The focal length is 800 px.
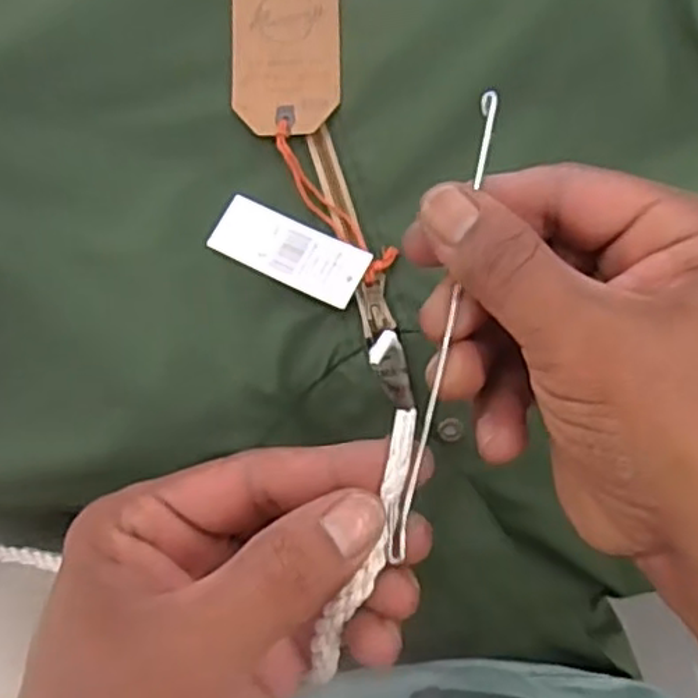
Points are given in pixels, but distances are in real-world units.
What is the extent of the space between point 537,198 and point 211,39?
11.33 inches

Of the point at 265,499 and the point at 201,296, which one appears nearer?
the point at 265,499

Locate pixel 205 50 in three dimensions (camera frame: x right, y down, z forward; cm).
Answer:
(-7.9, -16.3, 43.7)

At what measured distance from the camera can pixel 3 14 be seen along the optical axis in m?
0.44

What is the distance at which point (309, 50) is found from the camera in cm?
43.3

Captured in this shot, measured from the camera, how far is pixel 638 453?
182 millimetres

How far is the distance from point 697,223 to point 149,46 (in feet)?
1.10

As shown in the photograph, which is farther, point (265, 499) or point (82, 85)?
point (82, 85)

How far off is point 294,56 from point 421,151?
0.297 feet

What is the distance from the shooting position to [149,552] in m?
0.21

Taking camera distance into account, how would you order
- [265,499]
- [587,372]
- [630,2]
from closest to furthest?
[587,372], [265,499], [630,2]

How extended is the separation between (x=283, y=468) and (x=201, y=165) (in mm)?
252

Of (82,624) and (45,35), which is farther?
(45,35)

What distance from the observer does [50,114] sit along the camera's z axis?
0.42m

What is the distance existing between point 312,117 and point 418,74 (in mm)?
60

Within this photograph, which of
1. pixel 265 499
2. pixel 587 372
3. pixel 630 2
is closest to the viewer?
pixel 587 372

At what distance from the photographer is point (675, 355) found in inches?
7.11

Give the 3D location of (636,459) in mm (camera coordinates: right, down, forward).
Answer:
(66, 25, 183)

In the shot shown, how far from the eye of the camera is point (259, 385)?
0.40 metres

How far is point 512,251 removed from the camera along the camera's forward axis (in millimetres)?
200

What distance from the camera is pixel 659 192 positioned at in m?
0.20

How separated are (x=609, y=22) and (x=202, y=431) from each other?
287 millimetres

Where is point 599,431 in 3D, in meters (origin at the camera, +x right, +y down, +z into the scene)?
(0.058, 0.019, 0.184)
